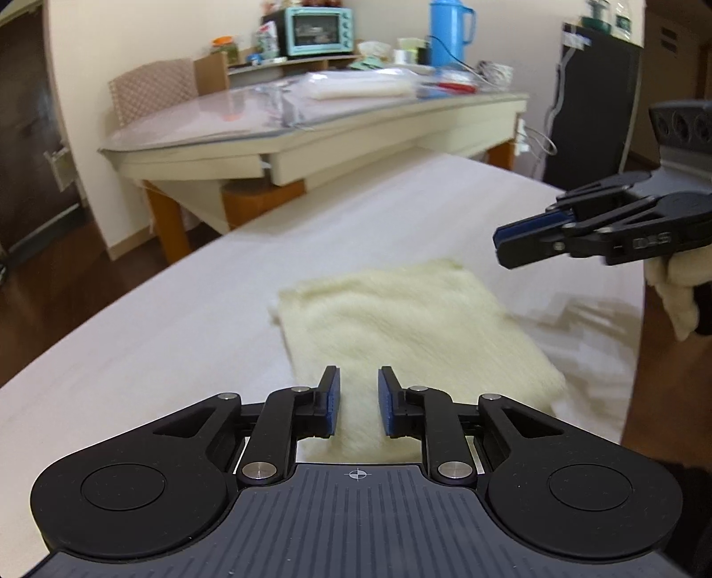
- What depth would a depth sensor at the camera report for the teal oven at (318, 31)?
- 138.3 centimeters
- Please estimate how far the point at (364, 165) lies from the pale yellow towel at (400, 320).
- 32.1 centimeters
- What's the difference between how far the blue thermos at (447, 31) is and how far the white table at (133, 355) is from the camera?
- 60.9 centimeters
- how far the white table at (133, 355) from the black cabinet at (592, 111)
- 125.3 centimeters
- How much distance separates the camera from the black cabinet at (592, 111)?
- 75.1 centimeters
